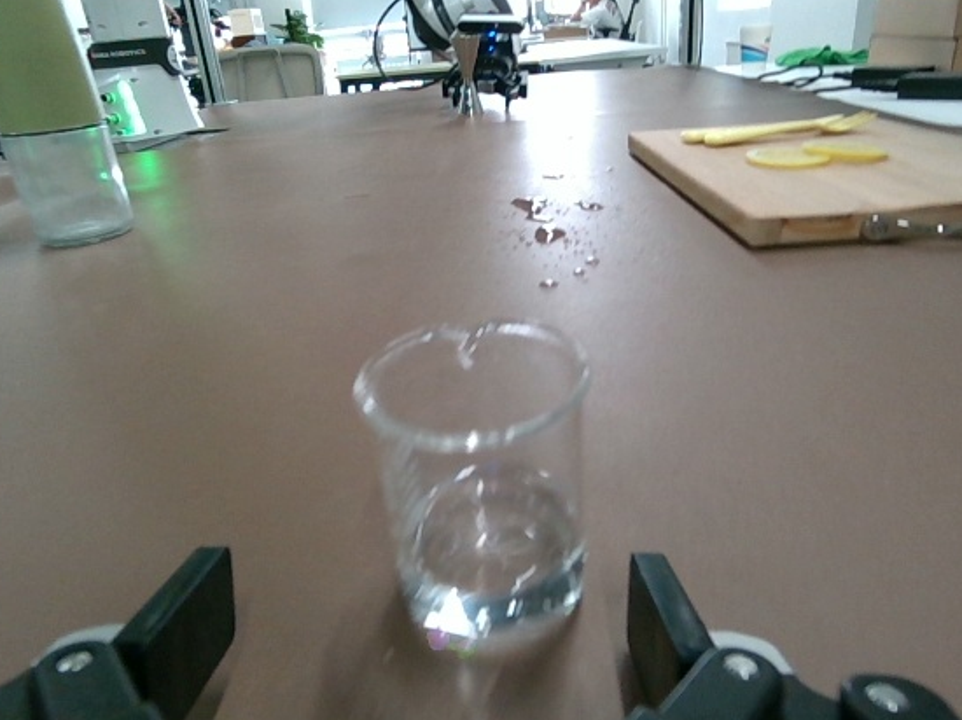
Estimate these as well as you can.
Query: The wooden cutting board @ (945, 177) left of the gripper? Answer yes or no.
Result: No
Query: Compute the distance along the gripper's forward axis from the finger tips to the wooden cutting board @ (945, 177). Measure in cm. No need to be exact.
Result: 27cm
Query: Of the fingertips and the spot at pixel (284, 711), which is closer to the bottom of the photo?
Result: The spot at pixel (284, 711)
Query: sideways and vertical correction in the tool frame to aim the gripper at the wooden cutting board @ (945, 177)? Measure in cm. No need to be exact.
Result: Right: 30cm and up: 12cm
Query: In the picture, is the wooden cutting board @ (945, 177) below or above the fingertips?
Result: Above
